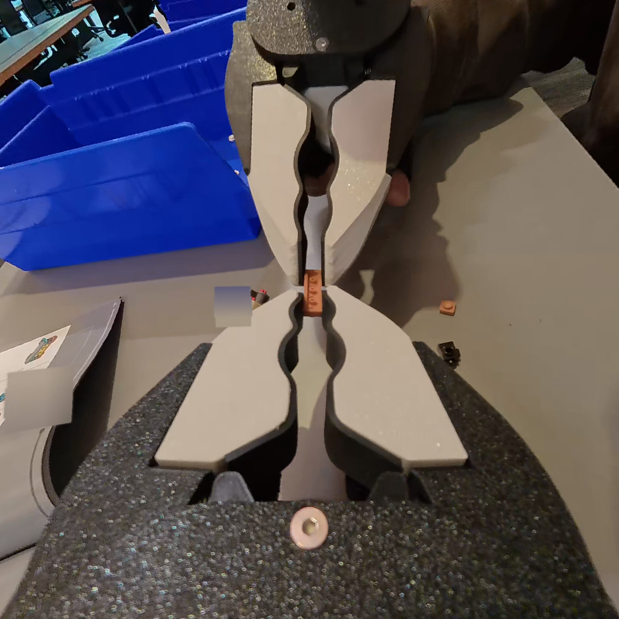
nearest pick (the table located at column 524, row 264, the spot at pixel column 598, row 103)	the table located at column 524, row 264
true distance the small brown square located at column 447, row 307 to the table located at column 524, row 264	2 inches
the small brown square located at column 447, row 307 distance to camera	7 inches
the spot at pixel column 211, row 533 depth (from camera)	2 inches
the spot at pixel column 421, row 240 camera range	9 inches
